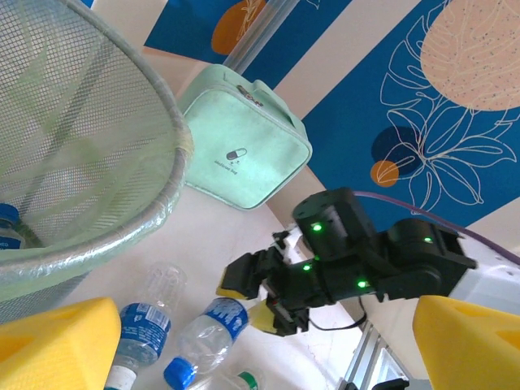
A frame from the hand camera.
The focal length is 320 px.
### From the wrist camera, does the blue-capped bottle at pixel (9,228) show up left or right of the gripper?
Hmm, left.

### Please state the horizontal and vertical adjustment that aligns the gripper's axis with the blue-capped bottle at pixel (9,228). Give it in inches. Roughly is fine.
The gripper should go 11 inches left and 5 inches down.

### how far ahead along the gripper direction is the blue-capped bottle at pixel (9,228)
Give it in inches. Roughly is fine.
I'd say 9 inches.

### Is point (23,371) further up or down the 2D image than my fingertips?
Point (23,371) is further down in the 2D image.

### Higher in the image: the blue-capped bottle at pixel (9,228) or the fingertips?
In the image, the blue-capped bottle at pixel (9,228) appears higher than the fingertips.

